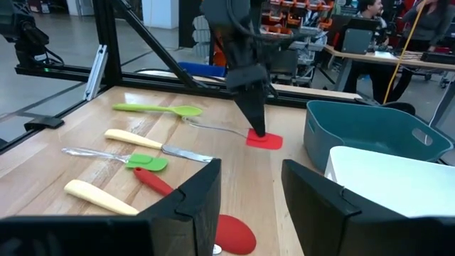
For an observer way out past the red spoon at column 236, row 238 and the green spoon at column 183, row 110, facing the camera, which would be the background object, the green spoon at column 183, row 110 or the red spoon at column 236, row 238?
the red spoon
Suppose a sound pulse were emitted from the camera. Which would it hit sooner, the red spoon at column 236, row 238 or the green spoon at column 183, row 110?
the red spoon
